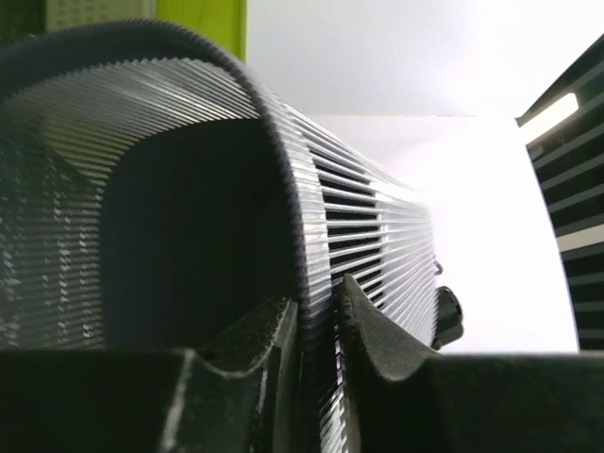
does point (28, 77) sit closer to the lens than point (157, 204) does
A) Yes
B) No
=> A
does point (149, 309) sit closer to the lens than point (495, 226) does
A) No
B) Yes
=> B
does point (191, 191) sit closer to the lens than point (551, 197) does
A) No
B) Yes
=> B
